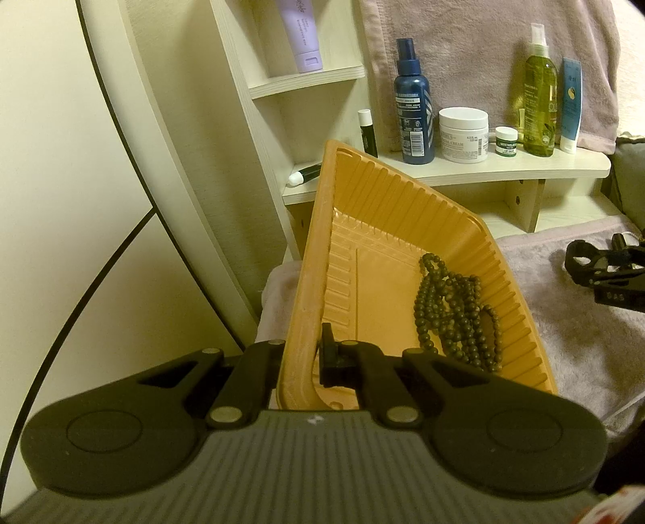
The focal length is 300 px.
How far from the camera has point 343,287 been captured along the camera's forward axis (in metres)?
0.235

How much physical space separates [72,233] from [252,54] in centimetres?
29.2

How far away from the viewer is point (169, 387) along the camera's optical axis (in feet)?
0.233

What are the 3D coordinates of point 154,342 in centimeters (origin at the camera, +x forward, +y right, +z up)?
(37.7, -23.6, -12.4)

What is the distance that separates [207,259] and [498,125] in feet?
1.628

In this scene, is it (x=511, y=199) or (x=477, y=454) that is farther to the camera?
(x=511, y=199)

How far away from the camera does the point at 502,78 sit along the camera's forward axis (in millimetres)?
283

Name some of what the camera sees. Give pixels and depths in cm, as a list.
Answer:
- orange plastic tray [315,258]: 14.4 cm

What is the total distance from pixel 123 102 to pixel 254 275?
380mm

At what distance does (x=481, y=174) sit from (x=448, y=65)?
14.4 cm

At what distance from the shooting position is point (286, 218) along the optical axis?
0.358m

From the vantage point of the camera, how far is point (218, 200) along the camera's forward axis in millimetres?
457

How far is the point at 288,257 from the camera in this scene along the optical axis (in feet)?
1.339

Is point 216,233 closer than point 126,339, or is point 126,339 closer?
point 126,339

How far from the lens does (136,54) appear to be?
0.277 meters

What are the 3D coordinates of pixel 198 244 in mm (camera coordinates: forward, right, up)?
(465, -193, 20)

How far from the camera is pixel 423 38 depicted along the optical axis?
0.271m

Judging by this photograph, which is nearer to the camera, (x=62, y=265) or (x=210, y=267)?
(x=62, y=265)
